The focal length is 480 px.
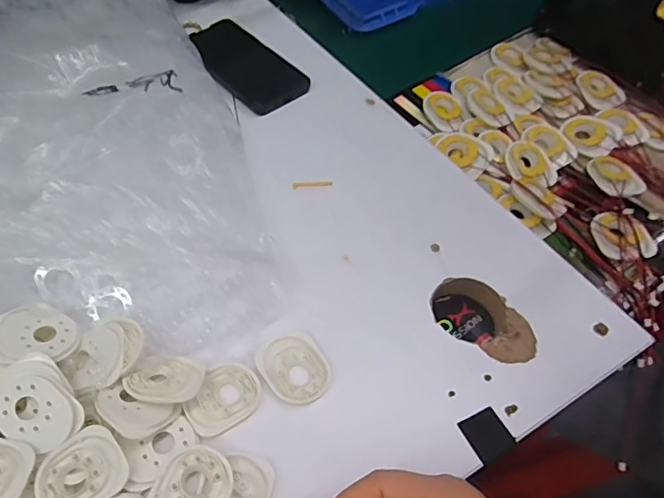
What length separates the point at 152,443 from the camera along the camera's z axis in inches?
11.94

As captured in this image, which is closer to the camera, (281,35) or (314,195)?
(314,195)

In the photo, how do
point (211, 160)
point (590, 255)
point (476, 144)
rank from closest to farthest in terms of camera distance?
point (211, 160) < point (590, 255) < point (476, 144)

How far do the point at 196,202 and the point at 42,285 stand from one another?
14.2 cm

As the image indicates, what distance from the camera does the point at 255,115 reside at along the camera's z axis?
53.7 centimetres

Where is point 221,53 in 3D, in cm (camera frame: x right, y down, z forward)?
(-13.3, -22.7, 57.7)

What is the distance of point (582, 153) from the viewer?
577 mm

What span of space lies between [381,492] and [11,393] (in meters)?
0.247

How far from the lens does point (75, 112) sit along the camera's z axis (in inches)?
14.54

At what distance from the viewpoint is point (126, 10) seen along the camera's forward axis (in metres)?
0.545

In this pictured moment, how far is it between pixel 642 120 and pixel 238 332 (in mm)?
529

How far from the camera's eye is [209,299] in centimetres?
38.3

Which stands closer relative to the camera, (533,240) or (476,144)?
(533,240)

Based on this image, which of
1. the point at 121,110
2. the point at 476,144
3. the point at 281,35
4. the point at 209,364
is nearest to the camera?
the point at 209,364

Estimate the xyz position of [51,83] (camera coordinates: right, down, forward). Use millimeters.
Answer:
(-235, -138, 389)

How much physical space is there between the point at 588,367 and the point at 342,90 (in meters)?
0.379

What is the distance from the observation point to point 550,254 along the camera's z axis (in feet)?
1.500

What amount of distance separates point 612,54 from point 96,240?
64.3 cm

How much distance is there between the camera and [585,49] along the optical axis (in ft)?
2.231

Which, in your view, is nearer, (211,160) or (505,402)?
(505,402)

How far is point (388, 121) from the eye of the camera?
55.0 cm

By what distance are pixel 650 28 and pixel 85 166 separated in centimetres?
62.8

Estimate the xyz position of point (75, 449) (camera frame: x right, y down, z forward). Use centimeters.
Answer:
(-17.2, 13.4, 28.7)
